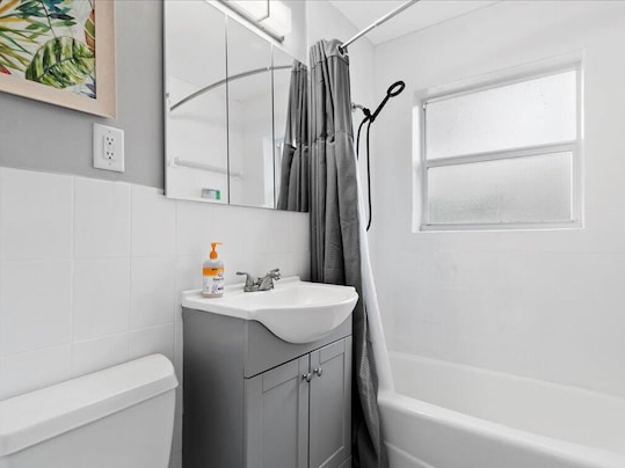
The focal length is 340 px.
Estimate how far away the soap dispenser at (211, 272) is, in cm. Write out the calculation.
Endpoints: (213, 241), (212, 297)
True span ~ 19.7 cm
Span in the image = sqrt((213 - 212)**2 + (297 - 241)**2) = 56 px
Distance = focal length * true span / span in the image = 340 * 19.7 / 56 = 119.6 cm
